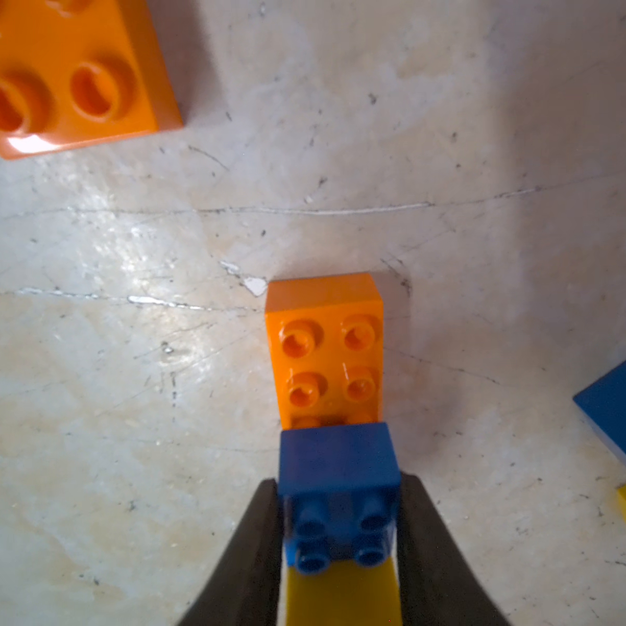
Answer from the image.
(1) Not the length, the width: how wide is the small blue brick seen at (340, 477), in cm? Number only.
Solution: 2.8
